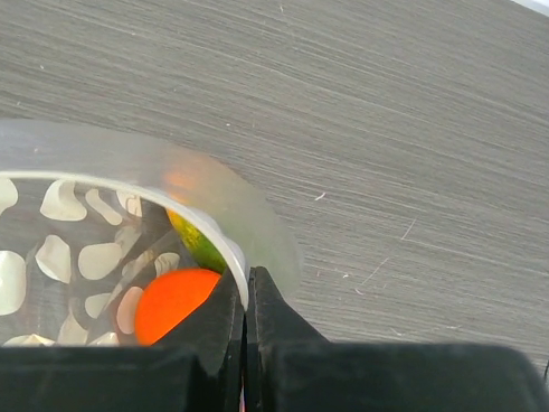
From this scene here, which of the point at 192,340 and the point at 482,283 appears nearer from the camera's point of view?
the point at 192,340

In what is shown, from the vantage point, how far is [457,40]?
0.499 meters

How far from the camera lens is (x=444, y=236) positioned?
1.399 feet

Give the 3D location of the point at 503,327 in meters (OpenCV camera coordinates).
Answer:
(0.218, 0.116, 0.423)

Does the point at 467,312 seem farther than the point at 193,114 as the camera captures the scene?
Yes

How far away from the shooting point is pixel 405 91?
1.497 ft

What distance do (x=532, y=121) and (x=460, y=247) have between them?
0.621ft

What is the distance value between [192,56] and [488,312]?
1.186ft

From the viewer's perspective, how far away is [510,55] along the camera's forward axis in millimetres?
520

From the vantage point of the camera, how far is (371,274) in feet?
1.282

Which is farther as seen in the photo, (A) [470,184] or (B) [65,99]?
(A) [470,184]

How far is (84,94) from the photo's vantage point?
0.347 m

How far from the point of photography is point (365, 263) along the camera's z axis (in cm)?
39.1

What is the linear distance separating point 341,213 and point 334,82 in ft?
0.426

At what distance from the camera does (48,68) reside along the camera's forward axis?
34.3cm

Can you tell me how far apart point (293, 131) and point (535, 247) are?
0.919 feet

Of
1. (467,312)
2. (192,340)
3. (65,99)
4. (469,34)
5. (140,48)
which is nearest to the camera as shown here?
(192,340)

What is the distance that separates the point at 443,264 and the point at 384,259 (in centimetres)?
6.4

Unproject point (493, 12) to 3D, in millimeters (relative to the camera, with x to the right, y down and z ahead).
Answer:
(255, -224, 529)

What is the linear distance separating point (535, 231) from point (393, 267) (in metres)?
0.179

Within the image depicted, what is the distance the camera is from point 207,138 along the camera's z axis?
1.221ft

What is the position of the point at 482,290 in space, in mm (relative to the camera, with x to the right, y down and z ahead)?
(199, 81, 425)

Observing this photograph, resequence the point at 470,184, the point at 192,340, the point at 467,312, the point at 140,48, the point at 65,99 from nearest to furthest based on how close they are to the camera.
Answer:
the point at 192,340
the point at 65,99
the point at 140,48
the point at 467,312
the point at 470,184
